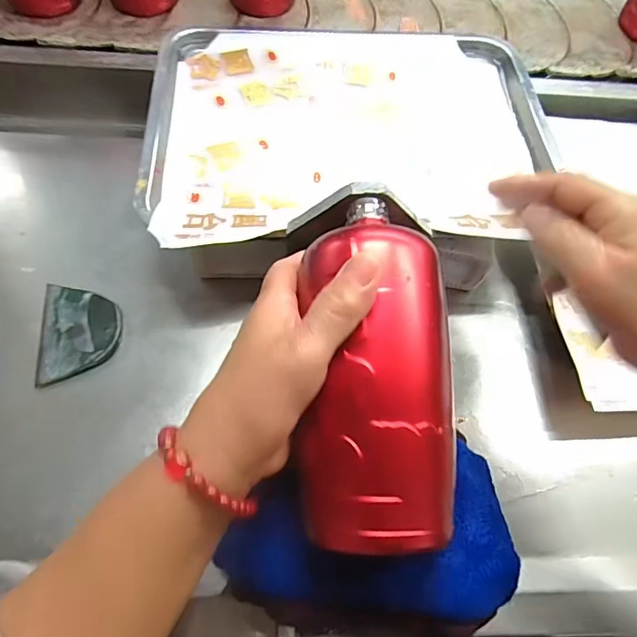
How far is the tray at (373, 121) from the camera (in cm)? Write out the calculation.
Opposite edges: (142, 142), (556, 145)
Physical size ≈ 36.1 cm
Size in pixels = √((556 − 142)² + (145 − 142)²) = 414 px
Focal length ≈ 470 px
Depth = focal length × physical size ÷ size in pixels = 470 × 36.1 ÷ 414 = 41.0 cm
